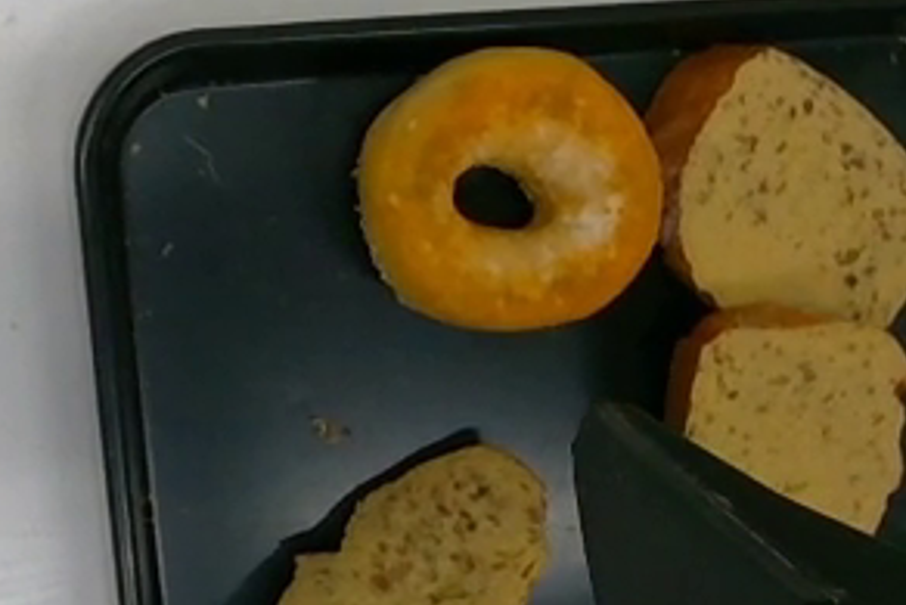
Q: For the slowest grab of the black tray @ [268, 380], should the gripper parked at the left or right edge of the picture be used?
A: right
Q: Of the two upright gridlines in a rule-of-thirds overlay, which one, left or right, is closer to the black tray @ [268, 380]?
A: left
